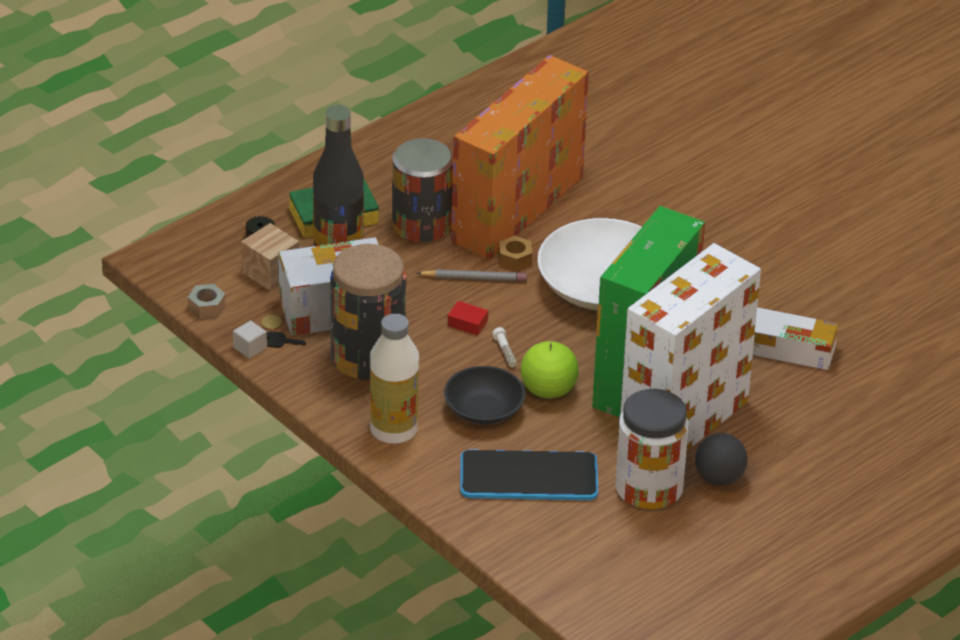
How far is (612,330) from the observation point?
3.959 m

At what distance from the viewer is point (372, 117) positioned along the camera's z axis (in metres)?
5.576

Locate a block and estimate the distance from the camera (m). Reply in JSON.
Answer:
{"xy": [467, 318], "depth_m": 4.137}

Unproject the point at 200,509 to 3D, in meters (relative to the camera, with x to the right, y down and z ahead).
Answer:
(-0.389, 0.264, 4.886)

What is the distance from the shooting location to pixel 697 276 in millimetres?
3917

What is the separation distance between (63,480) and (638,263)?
1278mm

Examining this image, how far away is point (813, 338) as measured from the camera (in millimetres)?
4093

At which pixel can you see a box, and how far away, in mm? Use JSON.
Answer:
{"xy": [519, 156], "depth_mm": 4201}

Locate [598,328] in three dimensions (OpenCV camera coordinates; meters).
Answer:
(0.134, 0.010, 3.968)

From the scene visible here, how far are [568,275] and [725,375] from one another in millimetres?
315

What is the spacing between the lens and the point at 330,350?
411.3 centimetres

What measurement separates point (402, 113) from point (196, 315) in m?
0.469

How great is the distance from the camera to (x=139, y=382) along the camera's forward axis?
5084 millimetres

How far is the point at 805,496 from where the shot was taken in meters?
3.943

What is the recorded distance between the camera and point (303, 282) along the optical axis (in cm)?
408.9

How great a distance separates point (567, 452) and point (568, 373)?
0.100 meters

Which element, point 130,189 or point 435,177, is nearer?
point 435,177

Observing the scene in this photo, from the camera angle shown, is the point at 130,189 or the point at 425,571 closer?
the point at 425,571

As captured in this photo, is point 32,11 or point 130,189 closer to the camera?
point 130,189
